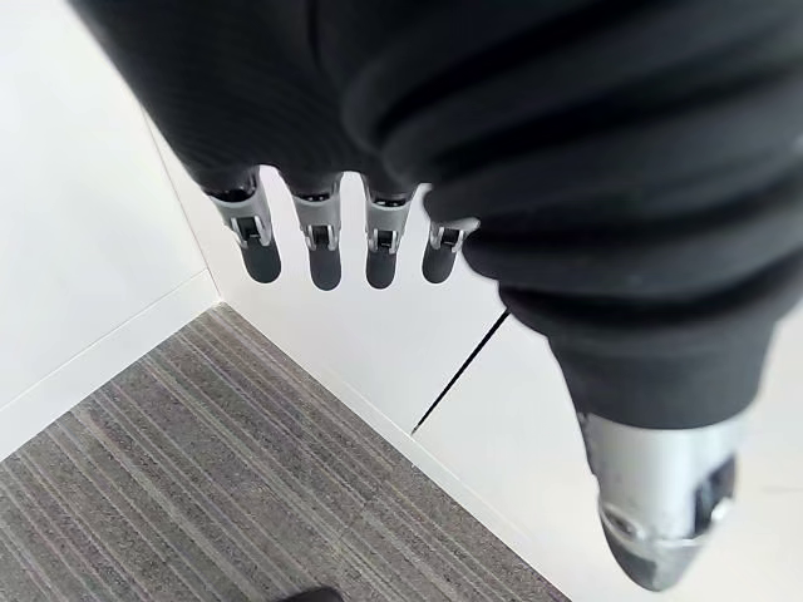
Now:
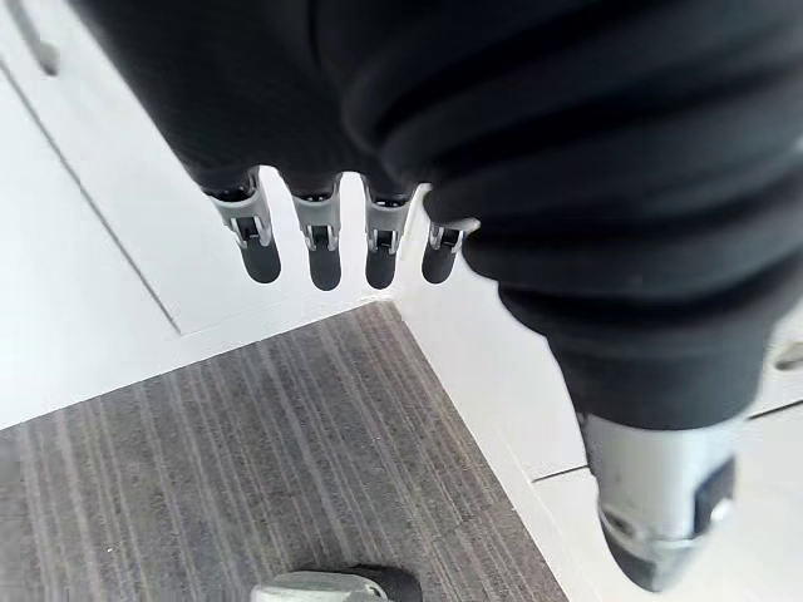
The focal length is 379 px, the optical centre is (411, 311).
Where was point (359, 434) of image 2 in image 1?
[228, 463]
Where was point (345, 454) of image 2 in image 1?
[217, 491]
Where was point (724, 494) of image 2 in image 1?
on the gripper
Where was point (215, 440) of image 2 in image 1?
[52, 542]
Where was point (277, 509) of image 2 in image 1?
[153, 584]
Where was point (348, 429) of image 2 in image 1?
[213, 463]
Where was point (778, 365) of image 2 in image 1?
hidden
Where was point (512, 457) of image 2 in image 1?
[388, 419]
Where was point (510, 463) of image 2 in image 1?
[390, 425]
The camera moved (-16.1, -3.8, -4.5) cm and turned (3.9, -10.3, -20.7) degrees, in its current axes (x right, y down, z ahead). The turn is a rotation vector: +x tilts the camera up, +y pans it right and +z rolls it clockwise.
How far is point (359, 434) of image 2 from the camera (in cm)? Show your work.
Match in image 1: (228, 463)
Lens distortion: small
Corrected for the turn = (228, 463) rotated by (-3.9, 10.3, 20.7) degrees = (259, 421)
Disparity in x = 259 − 359 = -100 px
Pixels from centre = 259 − 411 = -152 px
Depth = (focal length × move right − pixels from centre × move ahead) ÷ disparity = (379 × (-16.1) − (-152) × (-4.5)) ÷ (-100) = (-6101.9 − 684) ÷ (-100) = -6785.9 ÷ (-100) = 67.9 cm
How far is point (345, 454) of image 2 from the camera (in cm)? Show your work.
Match in image 1: (217, 491)
Lens distortion: small
Corrected for the turn = (217, 491) rotated by (-3.9, 10.3, 20.7) degrees = (240, 441)
Disparity in x = 240 − 345 = -105 px
Pixels from centre = 240 − 411 = -171 px
Depth = (focal length × move right − pixels from centre × move ahead) ÷ disparity = (379 × (-16.1) − (-171) × (-4.5)) ÷ (-105) = (-6101.9 − 769.5) ÷ (-105) = -6871.4 ÷ (-105) = 65.4 cm
